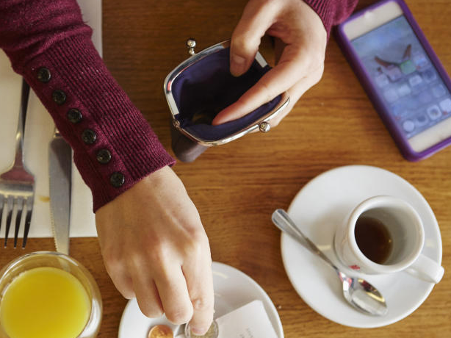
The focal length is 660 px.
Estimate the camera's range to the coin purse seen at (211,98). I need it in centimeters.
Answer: Roughly 49.3 cm from the viewpoint.
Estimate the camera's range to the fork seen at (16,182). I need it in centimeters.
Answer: Roughly 52.6 cm from the viewpoint.
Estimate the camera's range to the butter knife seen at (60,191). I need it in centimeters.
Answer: Roughly 52.5 cm from the viewpoint.
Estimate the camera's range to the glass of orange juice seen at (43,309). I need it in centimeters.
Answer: Roughly 50.5 cm from the viewpoint.
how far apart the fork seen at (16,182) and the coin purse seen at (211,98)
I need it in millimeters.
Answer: They're about 167 mm apart.
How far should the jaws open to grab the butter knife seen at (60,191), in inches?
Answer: Best guess: 0.6 in.
